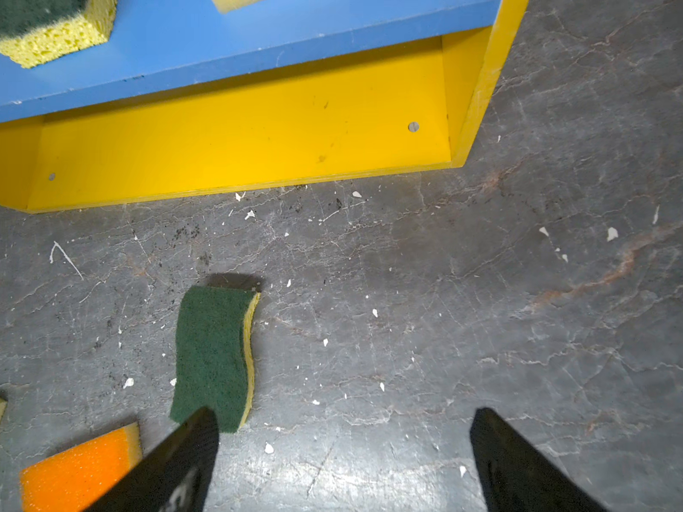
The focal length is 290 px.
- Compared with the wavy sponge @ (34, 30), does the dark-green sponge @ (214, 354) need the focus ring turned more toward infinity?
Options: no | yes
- yes
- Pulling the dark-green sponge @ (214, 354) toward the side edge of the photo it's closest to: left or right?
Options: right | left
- left
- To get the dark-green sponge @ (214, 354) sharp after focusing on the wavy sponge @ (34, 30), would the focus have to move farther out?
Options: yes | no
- yes
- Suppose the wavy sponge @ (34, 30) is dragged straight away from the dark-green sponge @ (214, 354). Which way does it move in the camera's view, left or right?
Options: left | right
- left
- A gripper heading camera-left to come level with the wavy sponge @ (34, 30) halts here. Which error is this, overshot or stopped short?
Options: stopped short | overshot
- stopped short
